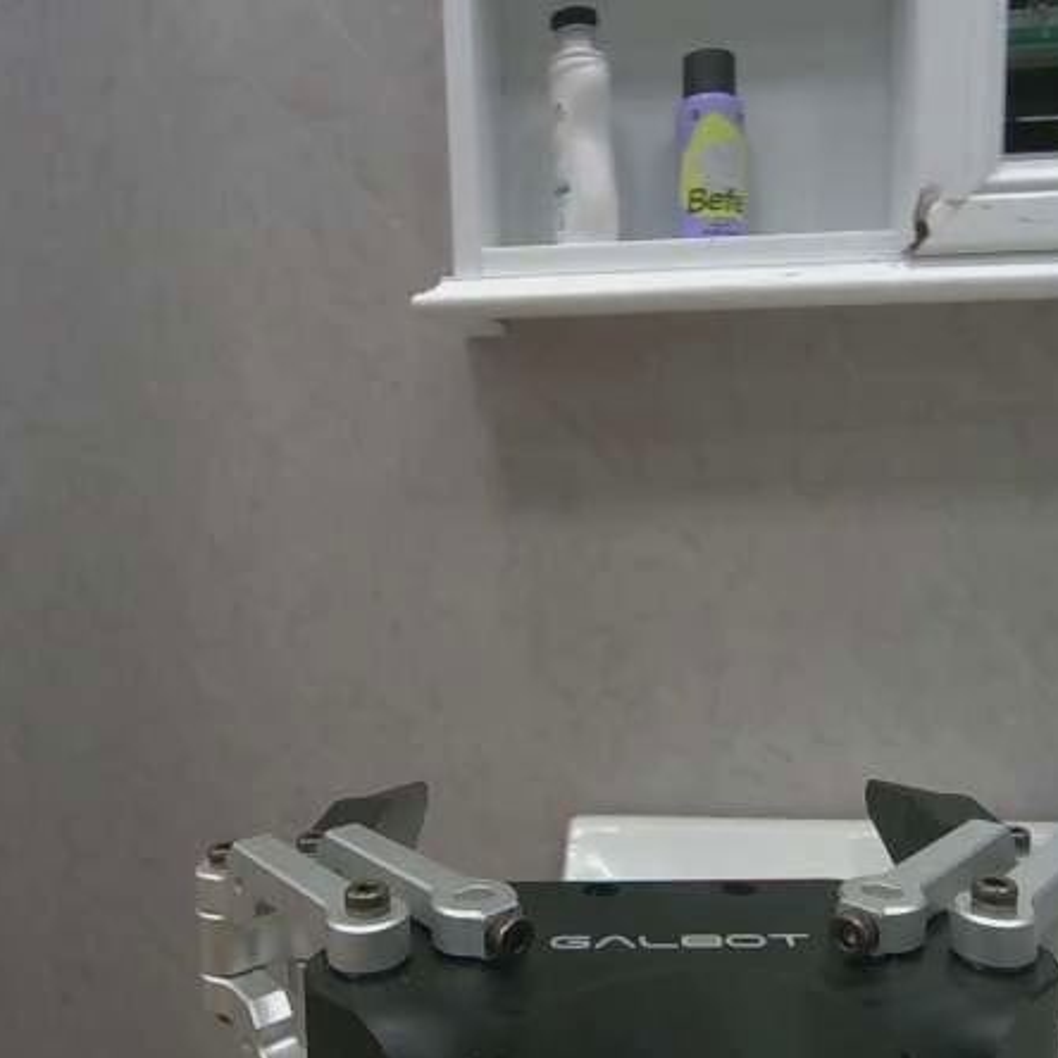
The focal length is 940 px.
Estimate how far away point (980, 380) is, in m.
0.645
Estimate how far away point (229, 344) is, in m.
0.706
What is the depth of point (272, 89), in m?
0.678
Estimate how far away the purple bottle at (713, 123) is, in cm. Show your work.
Real size ≈ 12.0 cm
Endpoints: (713, 48), (713, 234)
Size in the image = 234 - 48 = 186 px
Depth = focal length · real size / size in the image = 940 · 12.0 / 186 = 60.6 cm
